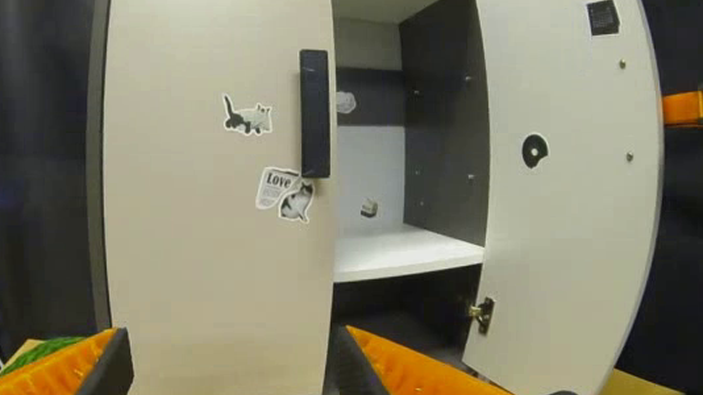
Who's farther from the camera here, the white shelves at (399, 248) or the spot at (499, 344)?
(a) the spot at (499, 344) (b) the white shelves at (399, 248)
(b) the white shelves at (399, 248)
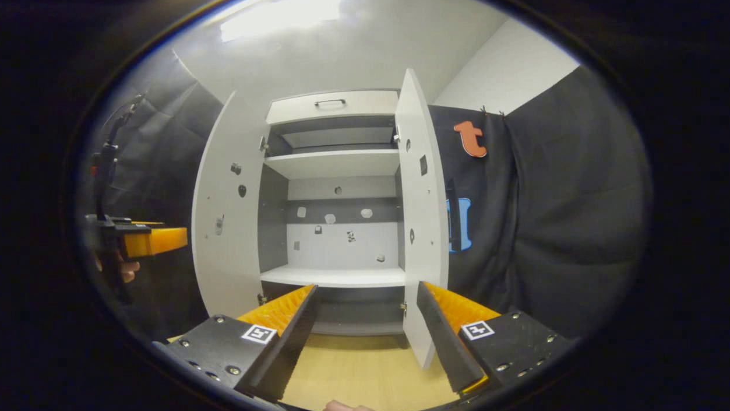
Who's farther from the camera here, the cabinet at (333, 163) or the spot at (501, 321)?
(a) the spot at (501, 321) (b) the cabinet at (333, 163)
(b) the cabinet at (333, 163)
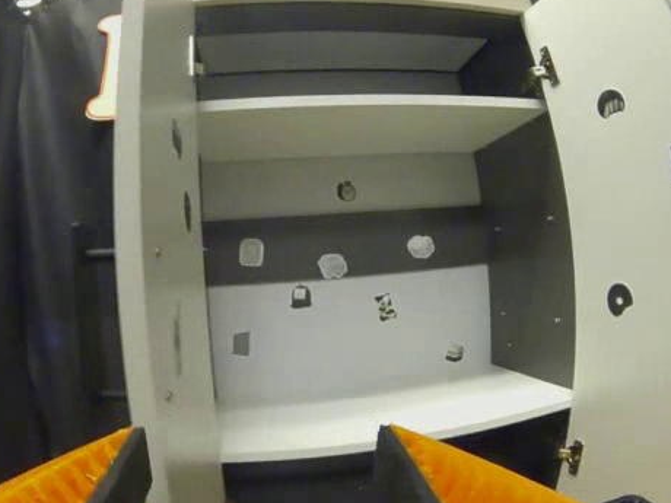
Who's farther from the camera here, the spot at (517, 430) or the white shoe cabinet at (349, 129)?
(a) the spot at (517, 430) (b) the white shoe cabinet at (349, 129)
(a) the spot at (517, 430)
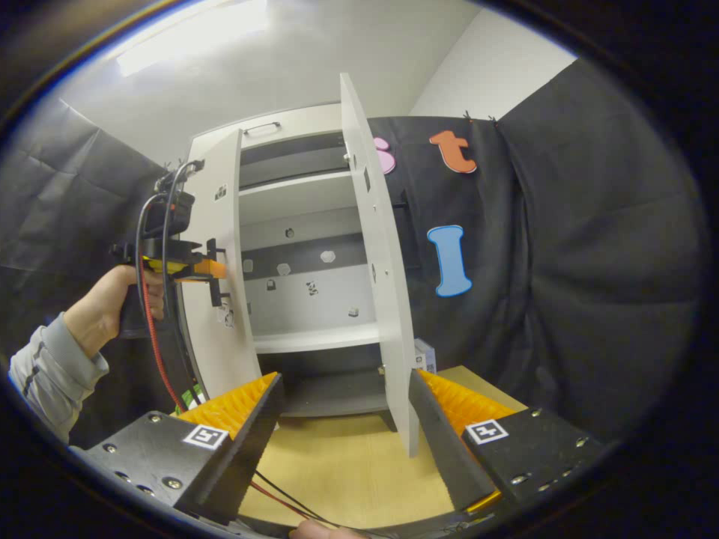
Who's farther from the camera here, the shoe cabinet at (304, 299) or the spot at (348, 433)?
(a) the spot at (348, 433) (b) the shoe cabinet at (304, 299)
(b) the shoe cabinet at (304, 299)
